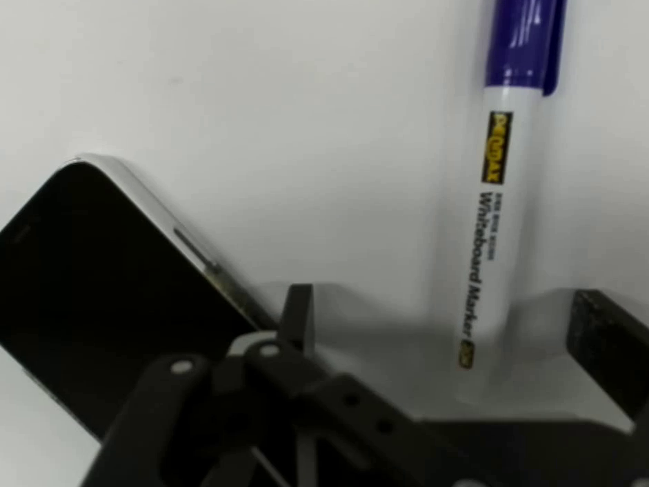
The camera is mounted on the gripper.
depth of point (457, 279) 15.8 centimetres
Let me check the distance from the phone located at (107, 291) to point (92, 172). 3.8 centimetres
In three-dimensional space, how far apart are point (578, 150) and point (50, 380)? 18.3 centimetres
